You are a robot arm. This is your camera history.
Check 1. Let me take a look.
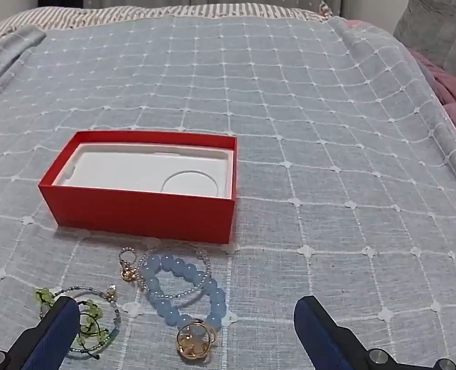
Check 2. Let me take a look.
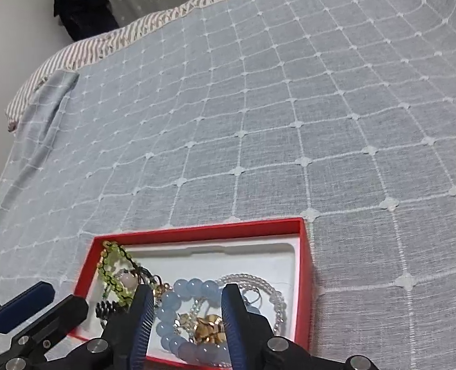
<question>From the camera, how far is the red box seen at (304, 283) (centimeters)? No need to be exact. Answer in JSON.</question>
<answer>{"answer_cm": 14}</answer>
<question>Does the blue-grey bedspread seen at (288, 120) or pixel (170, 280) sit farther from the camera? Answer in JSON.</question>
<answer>{"answer": "blue-grey bedspread seen at (288, 120)"}</answer>
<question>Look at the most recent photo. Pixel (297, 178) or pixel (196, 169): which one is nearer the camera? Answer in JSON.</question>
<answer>{"answer": "pixel (297, 178)"}</answer>
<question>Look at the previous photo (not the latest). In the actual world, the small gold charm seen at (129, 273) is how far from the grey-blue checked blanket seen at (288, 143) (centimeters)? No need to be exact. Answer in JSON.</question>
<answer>{"answer_cm": 29}</answer>
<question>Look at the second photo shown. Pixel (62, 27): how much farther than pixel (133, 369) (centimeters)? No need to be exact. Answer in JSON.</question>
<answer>{"answer_cm": 194}</answer>
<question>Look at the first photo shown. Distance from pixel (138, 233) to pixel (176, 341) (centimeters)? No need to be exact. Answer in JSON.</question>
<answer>{"answer_cm": 11}</answer>
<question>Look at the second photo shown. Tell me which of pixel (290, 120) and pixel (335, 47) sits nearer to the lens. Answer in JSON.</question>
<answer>{"answer": "pixel (290, 120)"}</answer>
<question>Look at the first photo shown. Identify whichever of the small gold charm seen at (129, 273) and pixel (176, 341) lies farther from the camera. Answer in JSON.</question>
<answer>{"answer": "small gold charm seen at (129, 273)"}</answer>
